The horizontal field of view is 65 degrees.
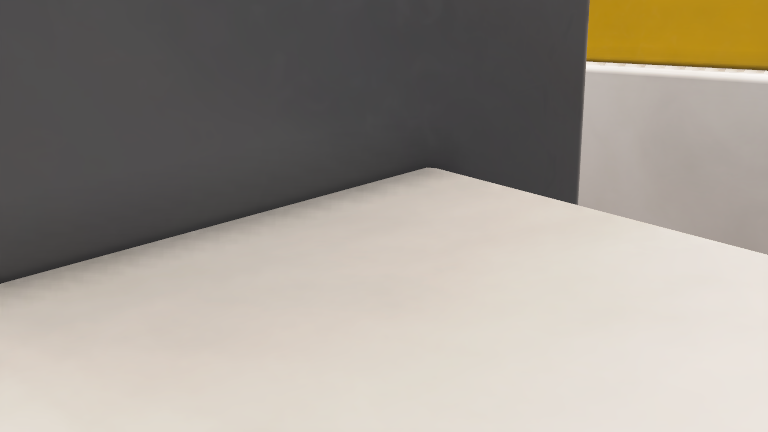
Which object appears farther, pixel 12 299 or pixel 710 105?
pixel 710 105

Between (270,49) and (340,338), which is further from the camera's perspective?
(270,49)

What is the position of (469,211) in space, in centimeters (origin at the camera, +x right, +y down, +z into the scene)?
(5.4, -0.3, 38.0)

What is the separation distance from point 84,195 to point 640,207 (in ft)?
4.755

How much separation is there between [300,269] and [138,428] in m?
0.126

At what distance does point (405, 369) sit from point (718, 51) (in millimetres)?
1394

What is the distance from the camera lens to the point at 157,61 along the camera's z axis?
1.105 feet

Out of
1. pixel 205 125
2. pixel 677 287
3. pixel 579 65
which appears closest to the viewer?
pixel 677 287

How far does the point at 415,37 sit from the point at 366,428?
32.2cm

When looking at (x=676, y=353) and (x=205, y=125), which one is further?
(x=205, y=125)

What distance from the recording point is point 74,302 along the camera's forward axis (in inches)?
11.40

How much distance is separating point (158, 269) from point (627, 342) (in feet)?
0.762

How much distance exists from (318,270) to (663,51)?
4.539 ft

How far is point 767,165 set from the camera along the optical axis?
1271mm

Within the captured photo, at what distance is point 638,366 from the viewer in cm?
21.6

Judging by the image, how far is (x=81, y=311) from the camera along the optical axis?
0.280m

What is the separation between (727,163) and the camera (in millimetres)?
1334

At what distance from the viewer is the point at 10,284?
1.028ft

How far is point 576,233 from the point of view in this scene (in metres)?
0.336

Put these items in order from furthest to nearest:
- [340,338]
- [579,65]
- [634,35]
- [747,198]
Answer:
[634,35]
[747,198]
[579,65]
[340,338]

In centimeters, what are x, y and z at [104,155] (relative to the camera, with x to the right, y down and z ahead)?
(-15.3, -3.3, 33.1)

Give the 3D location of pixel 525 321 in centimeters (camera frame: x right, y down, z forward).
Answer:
(5.9, 4.4, 25.0)

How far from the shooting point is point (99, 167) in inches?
13.05
